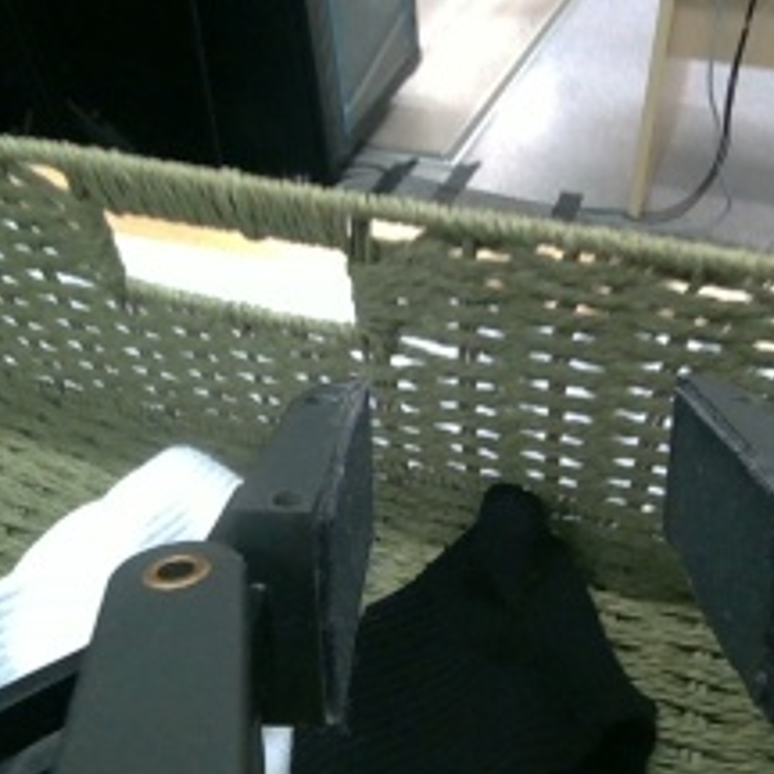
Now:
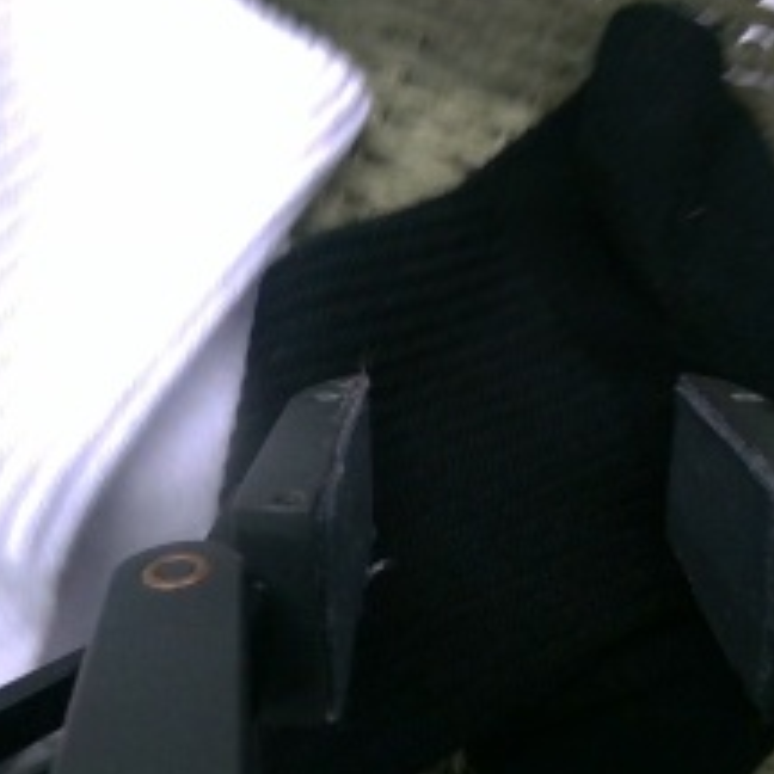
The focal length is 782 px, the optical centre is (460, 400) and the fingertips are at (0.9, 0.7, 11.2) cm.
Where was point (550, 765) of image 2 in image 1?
out of view
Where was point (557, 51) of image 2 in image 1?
[456, 518]
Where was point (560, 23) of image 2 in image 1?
[458, 502]
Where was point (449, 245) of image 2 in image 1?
[400, 613]
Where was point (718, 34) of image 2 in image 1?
[542, 497]
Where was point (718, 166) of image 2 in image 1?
[546, 569]
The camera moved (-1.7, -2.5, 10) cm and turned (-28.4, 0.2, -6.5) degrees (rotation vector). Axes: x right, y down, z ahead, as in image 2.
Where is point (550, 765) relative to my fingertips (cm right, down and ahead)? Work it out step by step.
In image 1: out of view, so can't triangulate
Depth ≈ 9.6 cm
Right of the camera = (x − centre x) × depth ÷ focal length = (550 − 460) × 9.6 ÷ 782 = 1.1 cm
Down from the camera = (y − centre y) × depth ÷ focal length = (765 − 400) × 9.6 ÷ 782 = 4.5 cm
From the fingertips = (right, down, depth) − fingertips = (1.1, 4.5, 9.6) − (0.9, 0.7, 11.2) = (0.2, 3.8, -1.6) cm
Between the fingers? no
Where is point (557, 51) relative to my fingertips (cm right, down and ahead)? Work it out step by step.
In image 1: (456, 518)
Lens distortion: small
Without the rotation = (456, 518) rotated by (28.4, -0.2, 6.5) degrees = (462, 118)
Parallax in x = 462 − 557 = -95 px
Pixels from centre = 462 − 460 = 2 px
Depth = (focal length × move right − pixels from centre × move ahead) ÷ parallax = (782 × (-1.7) − 2 × 10) ÷ (-95) = (-1329.4 − 20) ÷ (-95) = -1349.4 ÷ (-95) = 14.2 cm
Right of the camera = (x − centre x) × depth ÷ focal length = (557 − 460) × 14.2 ÷ 782 = 1.8 cm
Down from the camera = (y − centre y) × depth ÷ focal length = (51 − 400) × 14.2 ÷ 782 = -6.3 cm
From the fingertips = (right, down, depth) − fingertips = (1.8, -6.3, 14.2) − (0.9, 0.7, 11.2) = (0.9, -7.0, 3.0) cm
Between the fingers? no
